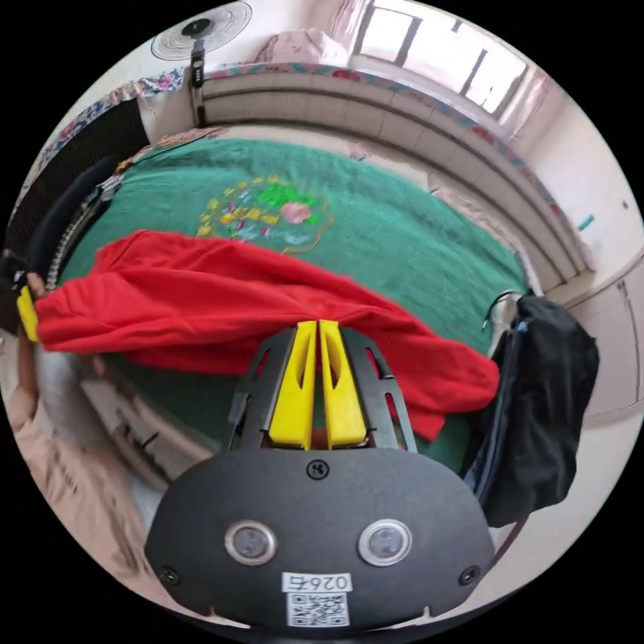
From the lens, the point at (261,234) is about 33.3 centimeters away.
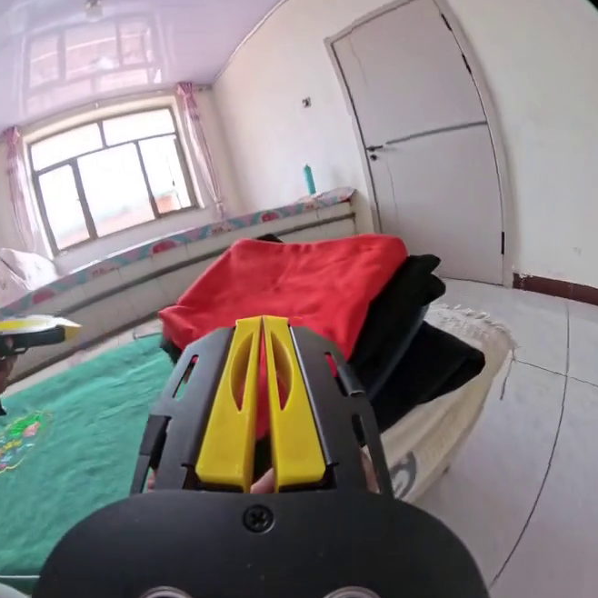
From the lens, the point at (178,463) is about 5.4 centimeters away.
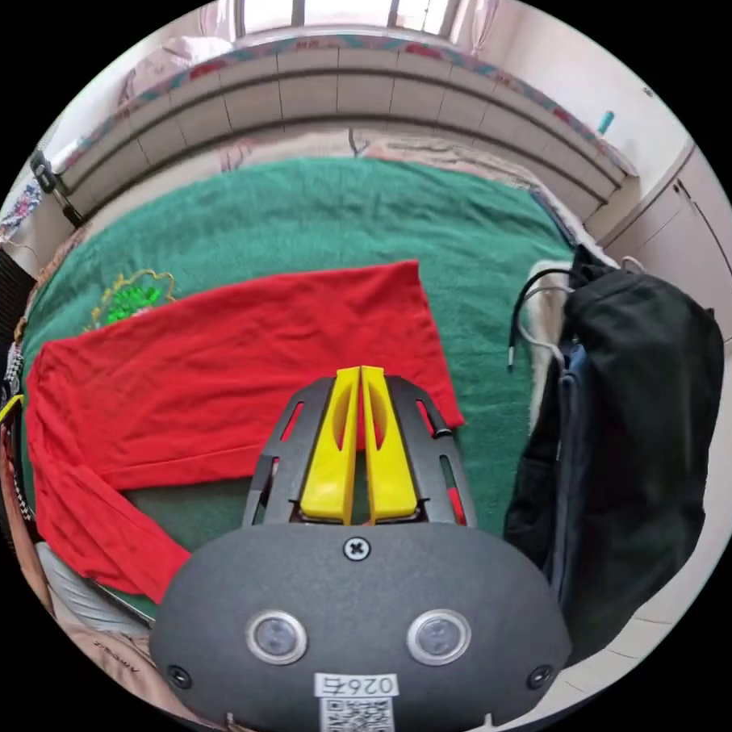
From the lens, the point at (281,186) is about 30.8 centimeters away.
